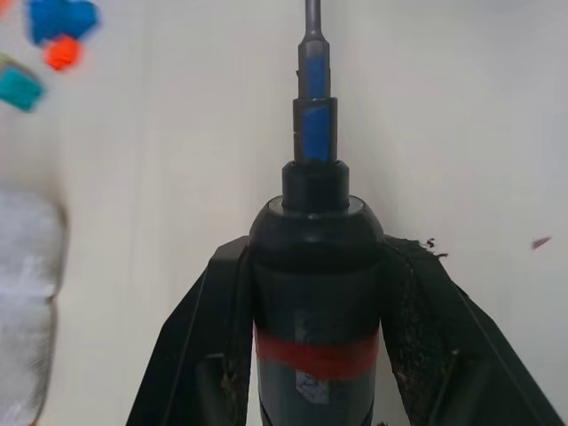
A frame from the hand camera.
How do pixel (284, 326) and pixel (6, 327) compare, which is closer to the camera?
Pixel (284, 326) is in front.
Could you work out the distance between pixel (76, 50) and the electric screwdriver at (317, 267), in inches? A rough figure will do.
Straight line: 15 in.
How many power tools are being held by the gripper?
The gripper is holding one power tool.
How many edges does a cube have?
Twelve edges
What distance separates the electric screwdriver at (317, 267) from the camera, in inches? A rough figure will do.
About 3 in from the camera.
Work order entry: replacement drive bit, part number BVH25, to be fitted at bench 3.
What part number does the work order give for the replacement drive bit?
The part number is BVH25.
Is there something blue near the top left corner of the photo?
Yes, there is a blurry blue object near the top left corner.
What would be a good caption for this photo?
A gripper holds a dark power tool with a long bit over a pale surface.
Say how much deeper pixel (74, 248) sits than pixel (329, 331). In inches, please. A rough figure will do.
8 in behind.
